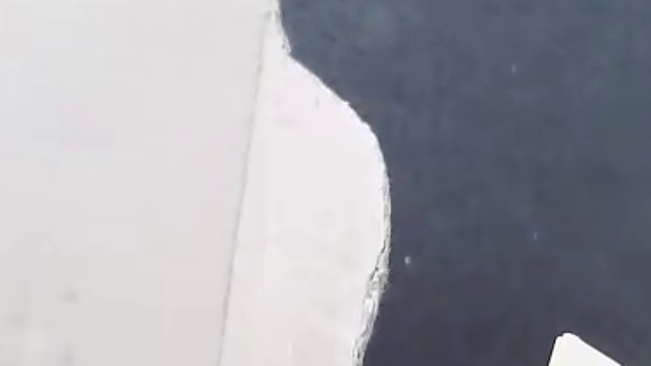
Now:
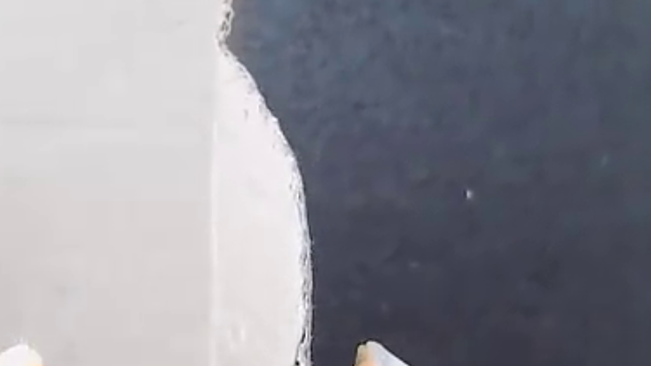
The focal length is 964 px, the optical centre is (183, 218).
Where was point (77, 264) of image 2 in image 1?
[86, 274]
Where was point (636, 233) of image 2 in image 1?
[562, 301]
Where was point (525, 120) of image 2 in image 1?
[464, 195]
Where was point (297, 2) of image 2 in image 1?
hidden
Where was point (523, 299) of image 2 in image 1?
[455, 355]
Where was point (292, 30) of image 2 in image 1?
hidden
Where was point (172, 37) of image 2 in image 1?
[198, 75]
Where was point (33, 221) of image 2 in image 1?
[47, 231]
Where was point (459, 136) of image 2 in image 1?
[402, 206]
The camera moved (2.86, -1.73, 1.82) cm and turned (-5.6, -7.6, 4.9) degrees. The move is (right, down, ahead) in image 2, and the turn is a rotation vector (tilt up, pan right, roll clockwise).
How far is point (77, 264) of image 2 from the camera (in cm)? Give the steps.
Match in image 1: (86, 274)
Lens distortion: small
Without the rotation = (86, 274) rotated by (5.6, 7.6, -4.9) degrees = (215, 182)
Parallax in x = 215 - 77 = 138 px
Pixels from centre = 215 - 183 = 32 px
Depth = (focal length * move right - pixels from centre * move ahead) / parallax = (964 * 2.86 - 32 * 1.82) / 138 = (2757.04 - 58.24) / 138 = 2698.8 / 138 = 19.6 cm
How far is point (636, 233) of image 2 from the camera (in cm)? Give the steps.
Match in image 1: (562, 301)
Lens distortion: too large to triangulate
Depth by eye ~ 26.0 cm
